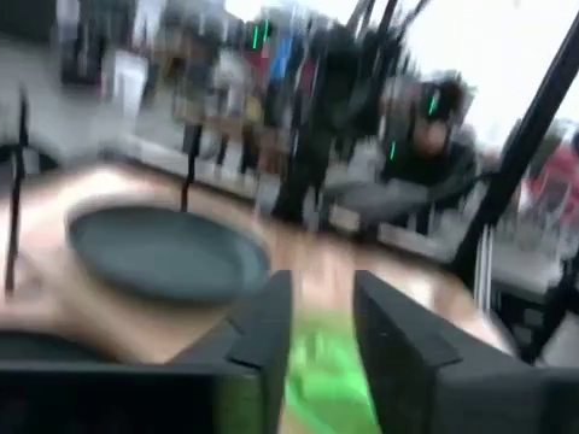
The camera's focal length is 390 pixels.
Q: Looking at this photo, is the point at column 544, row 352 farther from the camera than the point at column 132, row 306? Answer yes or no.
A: yes
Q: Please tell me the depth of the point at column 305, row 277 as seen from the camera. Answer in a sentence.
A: The point at column 305, row 277 sits 23.0 inches from the camera.
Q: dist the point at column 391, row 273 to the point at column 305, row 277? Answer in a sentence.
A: The point at column 305, row 277 lies at a distance from the point at column 391, row 273 of about 8.3 inches.
